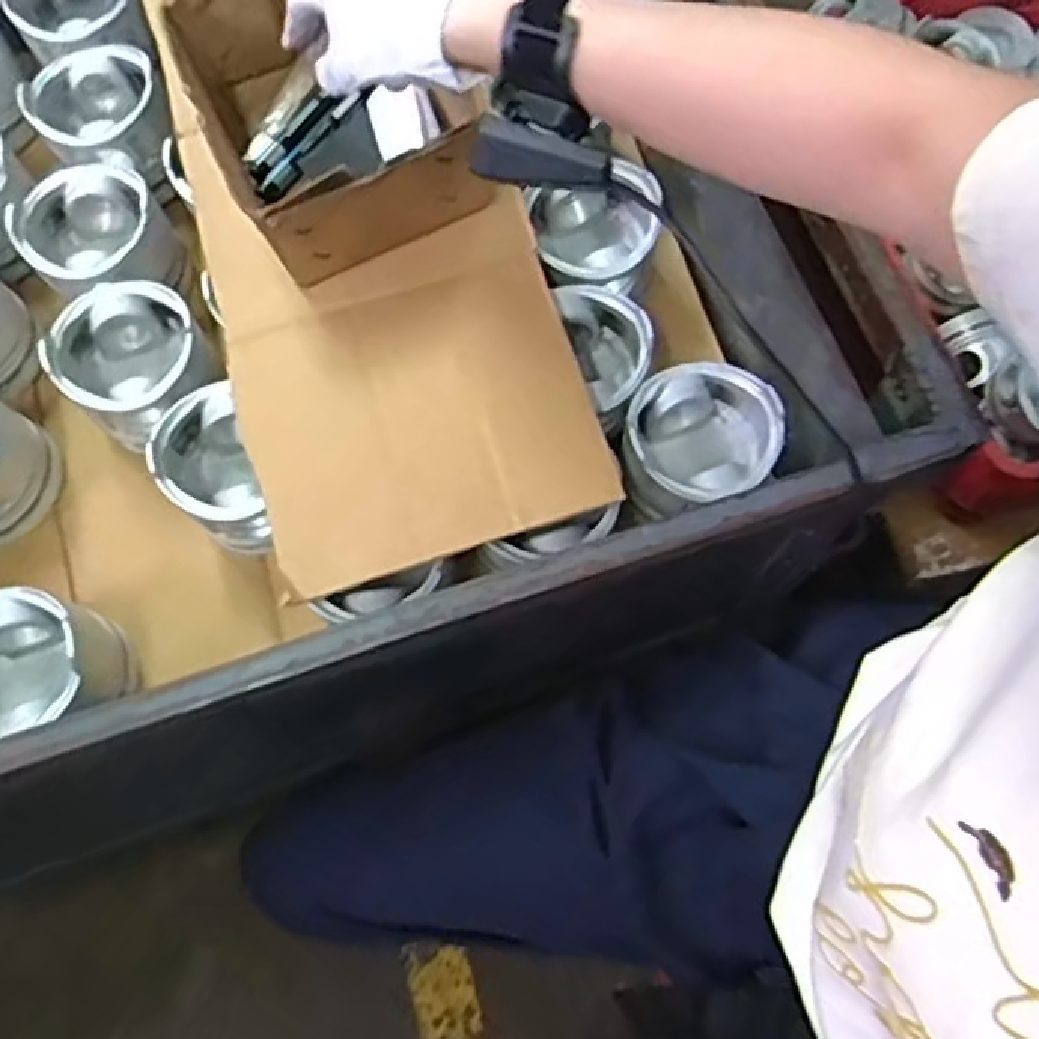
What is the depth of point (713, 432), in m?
0.65
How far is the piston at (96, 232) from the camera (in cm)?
75.6
